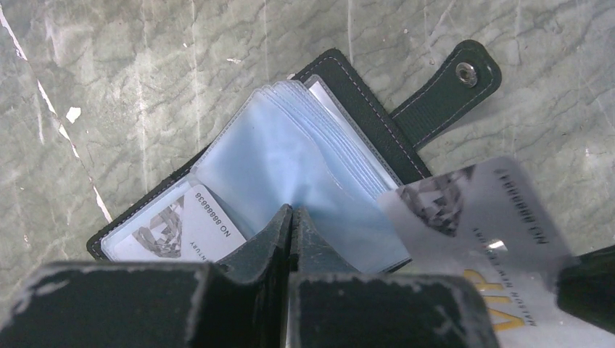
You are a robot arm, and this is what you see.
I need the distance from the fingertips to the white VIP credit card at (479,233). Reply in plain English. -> Measured at the fingertips, my distance to the white VIP credit card at (479,233) is 7.9 centimeters.
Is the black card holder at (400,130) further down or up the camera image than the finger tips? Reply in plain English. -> The black card holder at (400,130) is further up in the camera image.
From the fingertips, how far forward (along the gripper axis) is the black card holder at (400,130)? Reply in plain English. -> Looking down the gripper's axis, the fingertips are behind the black card holder at (400,130) by 2.9 centimeters.
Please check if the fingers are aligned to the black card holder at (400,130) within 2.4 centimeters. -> no
